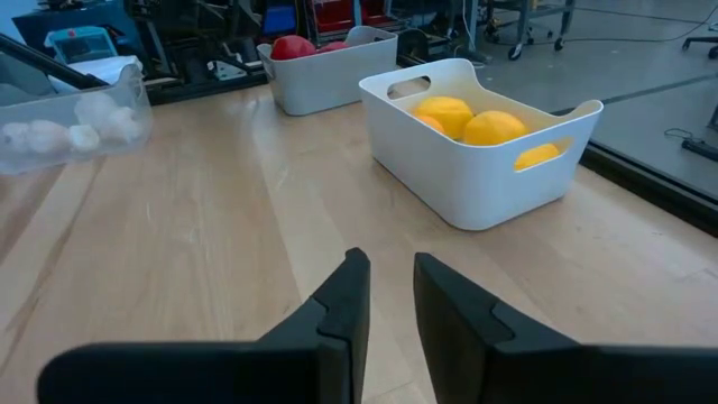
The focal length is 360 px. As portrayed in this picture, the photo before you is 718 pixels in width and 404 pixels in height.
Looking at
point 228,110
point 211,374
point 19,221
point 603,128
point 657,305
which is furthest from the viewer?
point 603,128

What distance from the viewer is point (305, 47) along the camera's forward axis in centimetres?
49.6

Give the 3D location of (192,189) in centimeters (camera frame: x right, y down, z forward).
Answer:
(-18.1, -1.6, 39.0)

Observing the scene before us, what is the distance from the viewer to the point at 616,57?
3267 millimetres

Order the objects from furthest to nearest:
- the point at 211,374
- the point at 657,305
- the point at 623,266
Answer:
the point at 623,266 → the point at 657,305 → the point at 211,374

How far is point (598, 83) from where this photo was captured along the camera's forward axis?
280.8 centimetres

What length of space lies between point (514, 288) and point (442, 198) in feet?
0.292

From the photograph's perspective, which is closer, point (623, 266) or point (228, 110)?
point (623, 266)

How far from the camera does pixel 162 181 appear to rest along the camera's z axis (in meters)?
0.409

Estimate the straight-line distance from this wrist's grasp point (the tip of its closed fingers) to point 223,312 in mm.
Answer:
186

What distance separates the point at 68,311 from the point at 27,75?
1.664 ft

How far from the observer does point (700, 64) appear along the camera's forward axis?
2.931 m

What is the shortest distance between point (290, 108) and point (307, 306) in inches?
19.35

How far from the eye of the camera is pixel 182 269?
0.953ft

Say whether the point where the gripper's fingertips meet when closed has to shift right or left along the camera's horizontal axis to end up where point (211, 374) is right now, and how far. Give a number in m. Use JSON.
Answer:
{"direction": "left", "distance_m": 0.025}

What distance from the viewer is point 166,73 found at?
2.122 feet

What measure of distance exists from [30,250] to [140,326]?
17.2 cm

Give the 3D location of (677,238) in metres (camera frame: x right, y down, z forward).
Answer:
(0.239, 0.026, 0.271)

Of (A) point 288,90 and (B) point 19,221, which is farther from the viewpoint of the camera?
(A) point 288,90

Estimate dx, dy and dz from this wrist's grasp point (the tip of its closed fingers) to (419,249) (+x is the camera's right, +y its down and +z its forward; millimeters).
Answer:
(36, 17, 176)

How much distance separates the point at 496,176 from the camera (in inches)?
10.16

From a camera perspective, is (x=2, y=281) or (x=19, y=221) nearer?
(x=2, y=281)

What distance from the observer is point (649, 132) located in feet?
6.894

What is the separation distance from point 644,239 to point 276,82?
457 mm

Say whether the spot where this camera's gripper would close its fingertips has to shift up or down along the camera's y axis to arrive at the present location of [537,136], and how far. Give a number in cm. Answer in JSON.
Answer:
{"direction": "up", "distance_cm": 6.6}

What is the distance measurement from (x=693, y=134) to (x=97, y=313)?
2.784 meters

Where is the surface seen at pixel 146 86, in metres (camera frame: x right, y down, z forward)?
(-0.374, -0.205, 0.631)
